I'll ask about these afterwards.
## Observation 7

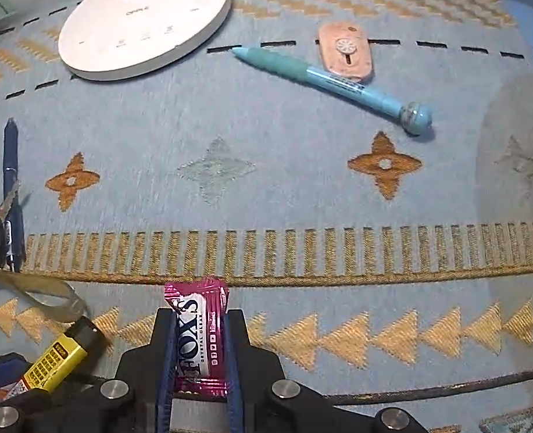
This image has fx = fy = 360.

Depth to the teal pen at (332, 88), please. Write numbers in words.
Eight inches

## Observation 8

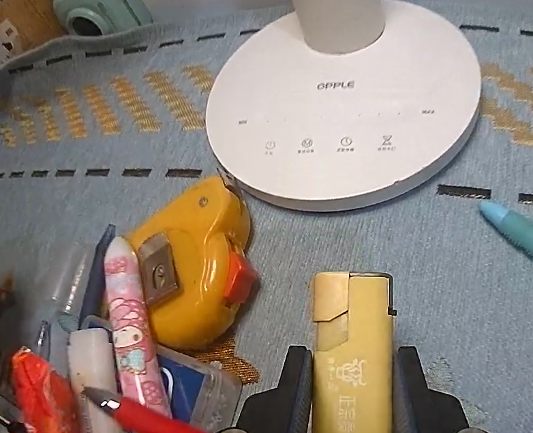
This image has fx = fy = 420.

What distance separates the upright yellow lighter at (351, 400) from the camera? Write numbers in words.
Four inches

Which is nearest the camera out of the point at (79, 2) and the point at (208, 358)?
The point at (208, 358)

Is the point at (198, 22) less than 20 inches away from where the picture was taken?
Yes

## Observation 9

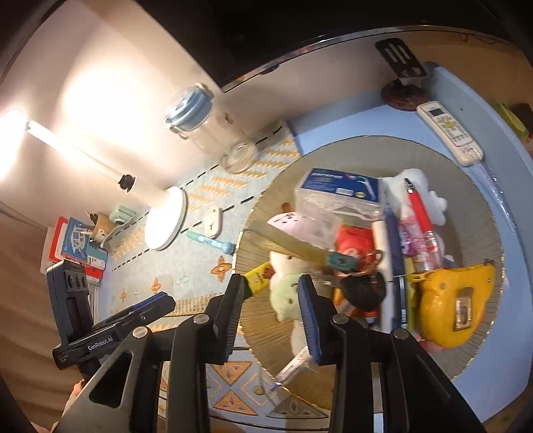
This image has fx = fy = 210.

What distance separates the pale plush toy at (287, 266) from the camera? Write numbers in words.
Seven inches

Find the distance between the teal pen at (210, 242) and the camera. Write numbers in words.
Thirteen inches

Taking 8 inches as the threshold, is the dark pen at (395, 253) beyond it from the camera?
No

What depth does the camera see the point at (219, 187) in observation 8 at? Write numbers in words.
Eight inches

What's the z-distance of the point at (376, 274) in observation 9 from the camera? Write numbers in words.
Five inches

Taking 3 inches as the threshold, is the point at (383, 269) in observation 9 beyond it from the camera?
Yes

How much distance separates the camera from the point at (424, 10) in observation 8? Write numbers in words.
Nine inches

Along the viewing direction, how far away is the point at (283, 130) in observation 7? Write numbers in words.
Eight inches

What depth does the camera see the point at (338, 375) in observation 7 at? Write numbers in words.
Six inches

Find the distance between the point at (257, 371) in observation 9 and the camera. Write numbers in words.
Nine inches

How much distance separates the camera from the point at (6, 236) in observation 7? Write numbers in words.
Eight inches

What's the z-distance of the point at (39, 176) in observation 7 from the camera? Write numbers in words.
Nine inches

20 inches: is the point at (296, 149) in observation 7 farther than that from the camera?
No

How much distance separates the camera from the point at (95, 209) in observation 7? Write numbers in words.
Eight inches

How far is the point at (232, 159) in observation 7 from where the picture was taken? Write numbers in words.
Eight inches

